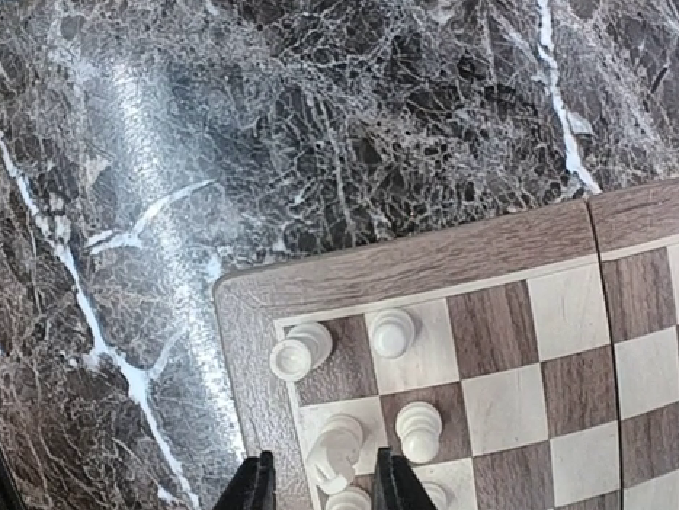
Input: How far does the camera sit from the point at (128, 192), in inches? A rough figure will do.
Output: Somewhere near 8 inches.
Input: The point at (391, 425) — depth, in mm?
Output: It's 175 millimetres away.
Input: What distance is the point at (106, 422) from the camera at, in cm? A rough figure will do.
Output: 22 centimetres from the camera.
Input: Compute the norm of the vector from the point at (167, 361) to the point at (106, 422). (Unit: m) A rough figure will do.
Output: I'd say 0.05 metres.
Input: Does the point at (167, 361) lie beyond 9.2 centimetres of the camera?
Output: Yep.
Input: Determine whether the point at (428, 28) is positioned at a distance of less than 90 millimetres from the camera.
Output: Nope.
